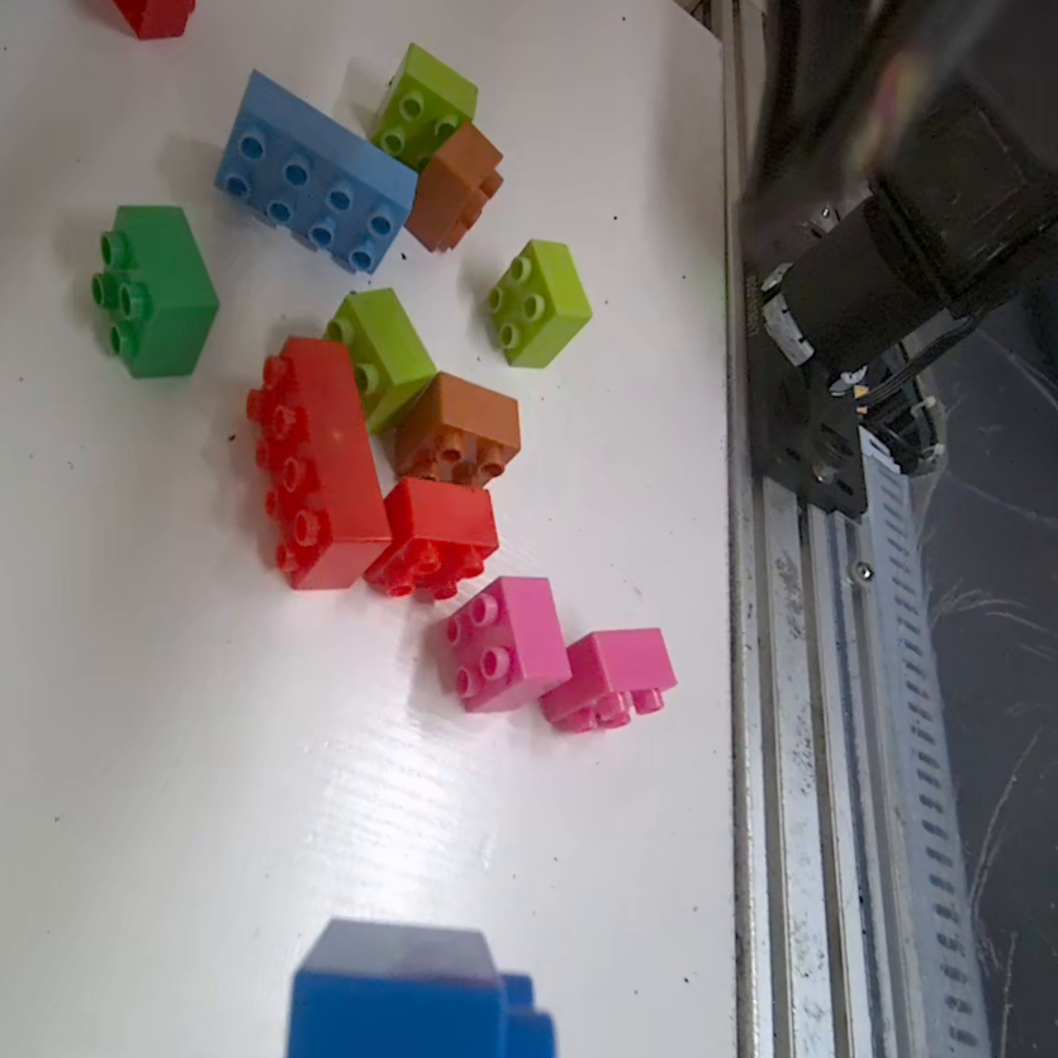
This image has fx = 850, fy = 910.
Q: How wide must the gripper open to fit around the green brick at [536, 300]? Roughly is fine.
A: 4 centimeters
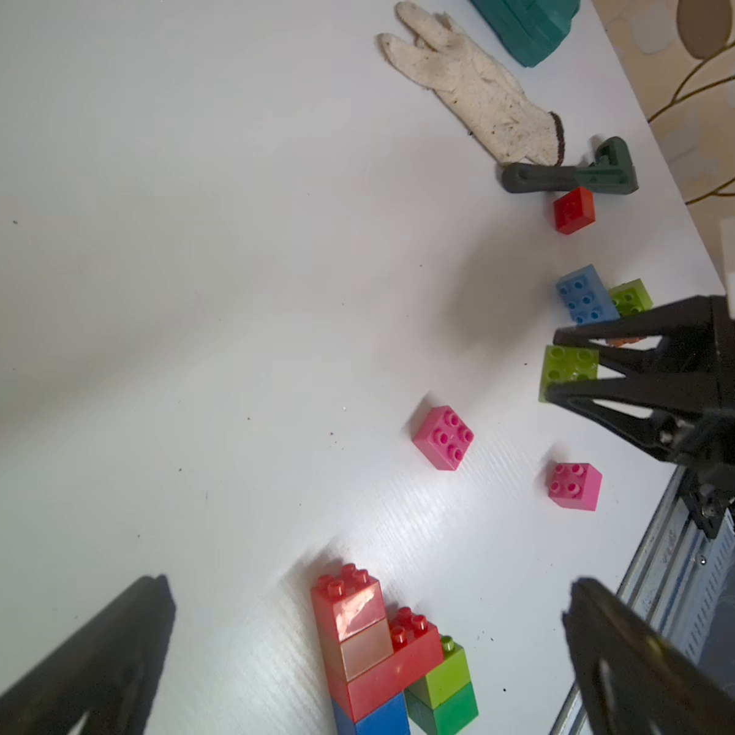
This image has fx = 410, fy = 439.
Q: How wide must the gripper open to fit around the pink brick at [441, 440]? Roughly is fine.
A: 4 centimeters
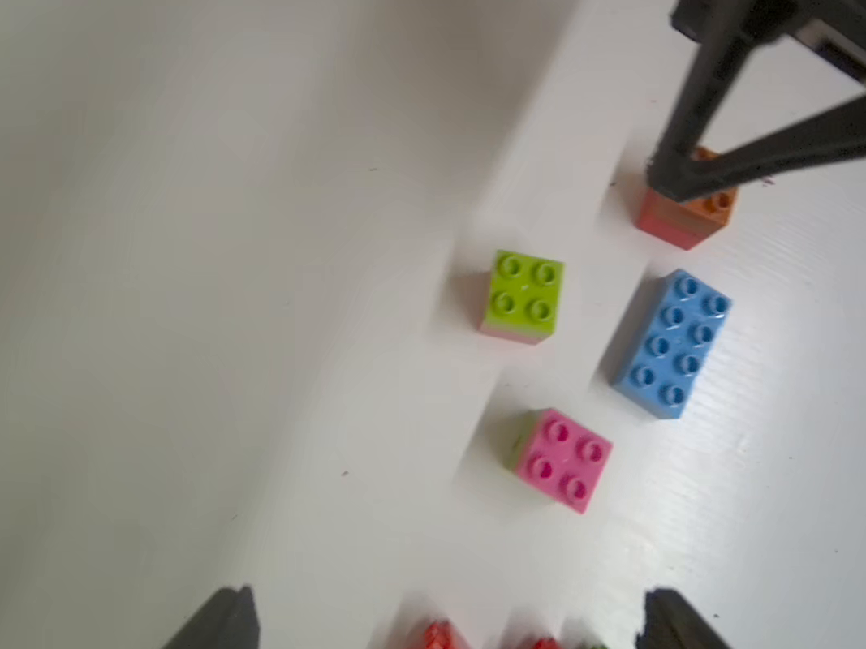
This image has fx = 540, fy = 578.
Q: How wide must the gripper open to fit around the brick at [562, 454]? Roughly is fine.
A: 4 centimeters
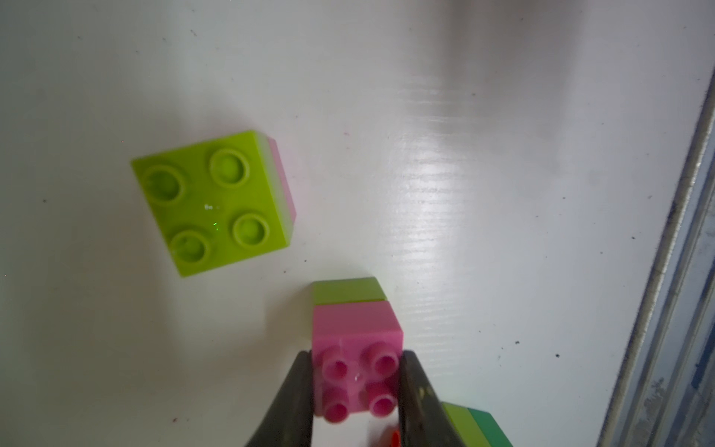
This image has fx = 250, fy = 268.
Q: How wide must the gripper open to fit around the pink-topped brick at [356, 329]? Roughly is fine.
A: 3 centimeters
